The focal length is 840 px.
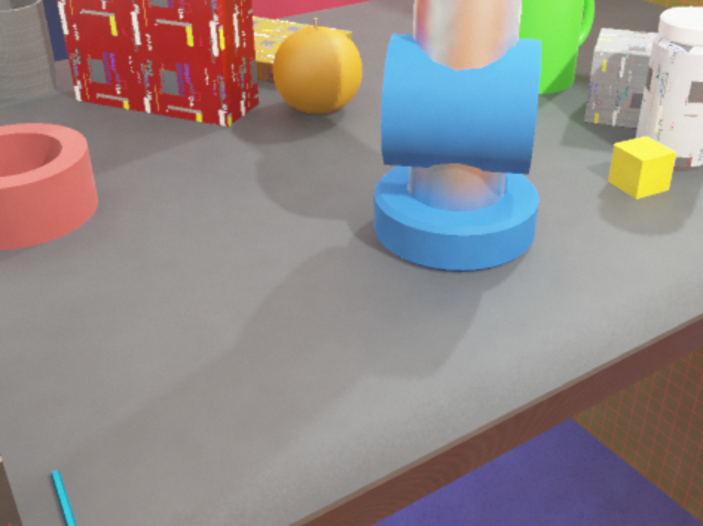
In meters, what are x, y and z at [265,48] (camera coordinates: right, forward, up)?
(-0.092, 0.893, 0.229)

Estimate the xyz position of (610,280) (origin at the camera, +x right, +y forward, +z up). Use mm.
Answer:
(171, 557, -11)

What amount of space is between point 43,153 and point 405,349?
1.126ft

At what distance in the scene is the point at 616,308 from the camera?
0.530 m

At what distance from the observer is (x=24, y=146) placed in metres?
0.657

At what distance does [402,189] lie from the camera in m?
0.593

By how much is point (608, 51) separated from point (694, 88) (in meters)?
0.108

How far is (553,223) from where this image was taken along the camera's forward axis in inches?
24.38

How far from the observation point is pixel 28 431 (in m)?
0.446

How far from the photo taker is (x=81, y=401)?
46.5cm

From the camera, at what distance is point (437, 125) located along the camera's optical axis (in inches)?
20.60

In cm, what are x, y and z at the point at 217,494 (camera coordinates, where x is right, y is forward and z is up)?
(-6.4, 40.9, -11.1)

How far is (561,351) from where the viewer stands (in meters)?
0.495

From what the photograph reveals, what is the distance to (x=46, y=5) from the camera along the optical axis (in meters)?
2.264
